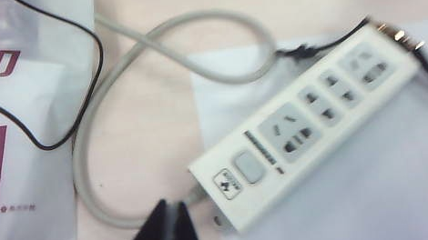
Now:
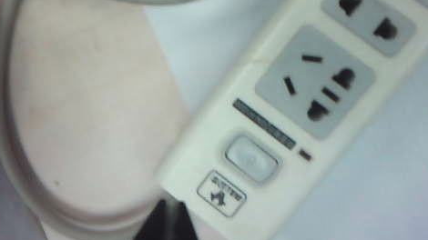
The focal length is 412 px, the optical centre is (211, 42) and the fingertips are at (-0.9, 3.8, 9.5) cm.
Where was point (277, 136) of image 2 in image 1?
[266, 155]
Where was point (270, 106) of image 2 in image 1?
[264, 138]
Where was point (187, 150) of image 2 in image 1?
[212, 153]
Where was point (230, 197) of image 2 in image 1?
[232, 187]
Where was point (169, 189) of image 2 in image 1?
[195, 173]
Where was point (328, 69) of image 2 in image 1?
[297, 126]
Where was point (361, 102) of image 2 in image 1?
[314, 146]
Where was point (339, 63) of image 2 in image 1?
[303, 124]
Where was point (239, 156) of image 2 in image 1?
[241, 164]
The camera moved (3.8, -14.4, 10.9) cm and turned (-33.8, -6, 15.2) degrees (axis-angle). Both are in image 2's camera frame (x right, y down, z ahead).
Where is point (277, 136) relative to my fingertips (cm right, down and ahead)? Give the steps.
In image 1: (266, 155)
Lens distortion: small
Without the rotation = (266, 155) rotated by (33.8, 6, -15.2) degrees = (309, -119)
Disparity in y = -119 - 136 = -255 px
Pixels from centre = -119 - 42 = -161 px
Depth = (focal length * move down - pixels from centre * move ahead) / disparity = (412 * (-14.4) - (-161) * 10.9) / (-255) = (-5932.8 - (-1754.9)) / (-255) = -4177.9 / (-255) = 16.4 cm
Right of the camera = (x - centre x) * depth / focal length = (277 - 211) * 16.4 / 412 = 2.6 cm
Down from the camera = (y - centre y) * depth / focal length = (136 - 42) * 16.4 / 412 = 3.7 cm
From the fingertips = (right, down, depth) - fingertips = (2.6, 3.7, 16.4) - (-0.9, 3.8, 9.5) = (3.5, -0.1, 6.9) cm
Would the fingertips close on that exact spot? no
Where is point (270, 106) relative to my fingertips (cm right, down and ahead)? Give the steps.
In image 1: (264, 138)
Lens distortion: small
Without the rotation = (264, 138) rotated by (33.8, 6, -15.2) degrees = (304, -137)
Disparity in y = -137 - 106 = -243 px
Pixels from centre = -137 - 42 = -179 px
Depth = (focal length * move down - pixels from centre * move ahead) / disparity = (412 * (-14.4) - (-179) * 10.9) / (-243) = (-5932.8 - (-1951.1)) / (-243) = -3981.7 / (-243) = 16.4 cm
Right of the camera = (x - centre x) * depth / focal length = (270 - 211) * 16.4 / 412 = 2.3 cm
Down from the camera = (y - centre y) * depth / focal length = (106 - 42) * 16.4 / 412 = 2.5 cm
From the fingertips = (right, down, depth) - fingertips = (2.3, 2.5, 16.4) - (-0.9, 3.8, 9.5) = (3.2, -1.3, 6.9) cm
Would the fingertips close on that exact spot? no
